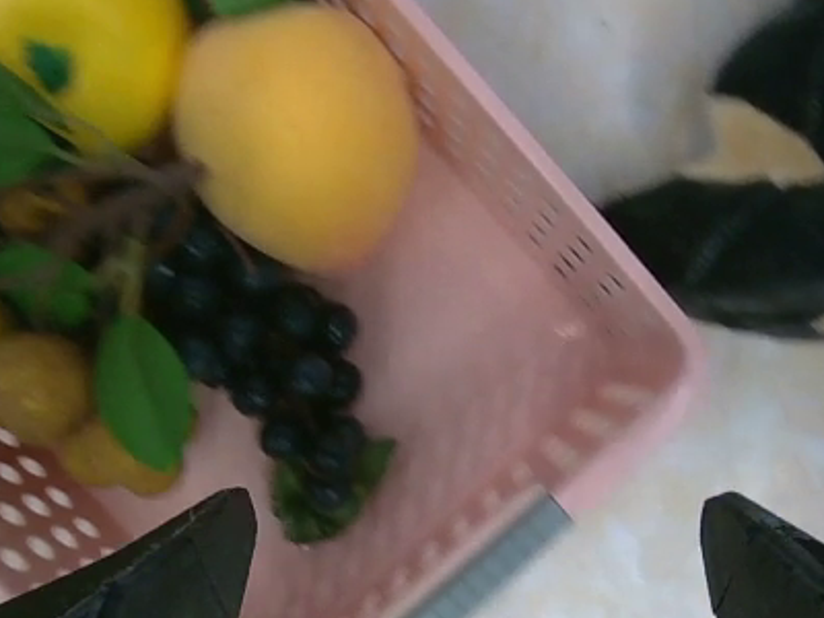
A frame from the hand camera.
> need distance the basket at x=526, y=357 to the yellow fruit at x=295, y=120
The yellow fruit at x=295, y=120 lies at a distance from the basket at x=526, y=357 of about 5.0 inches.
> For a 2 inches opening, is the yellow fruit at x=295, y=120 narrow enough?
no
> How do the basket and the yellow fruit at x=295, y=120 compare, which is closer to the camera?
Looking at the basket and the yellow fruit at x=295, y=120, what sits nearer the lens is the yellow fruit.
